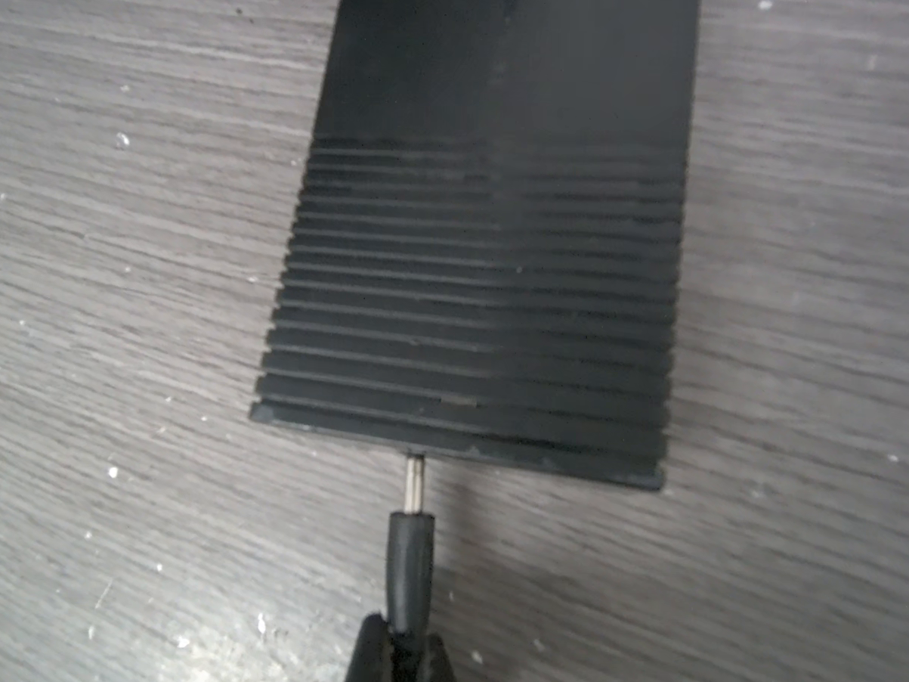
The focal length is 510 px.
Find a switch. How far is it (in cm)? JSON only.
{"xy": [483, 266], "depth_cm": 8.7}
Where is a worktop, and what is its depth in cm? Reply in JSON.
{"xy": [44, 321], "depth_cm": 13.4}
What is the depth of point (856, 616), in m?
0.09
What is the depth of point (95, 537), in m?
0.12
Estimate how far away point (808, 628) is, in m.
0.09
